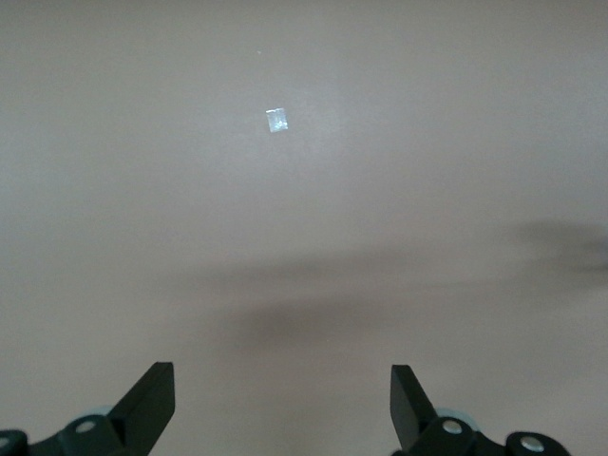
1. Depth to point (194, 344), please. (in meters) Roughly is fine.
0.55 meters
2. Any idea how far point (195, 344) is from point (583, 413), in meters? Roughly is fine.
0.62 meters
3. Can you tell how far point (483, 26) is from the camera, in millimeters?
487 millimeters
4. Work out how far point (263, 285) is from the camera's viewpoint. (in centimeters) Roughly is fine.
54 centimeters
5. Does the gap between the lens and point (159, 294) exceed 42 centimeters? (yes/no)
Yes
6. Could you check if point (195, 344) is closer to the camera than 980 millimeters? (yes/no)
Yes
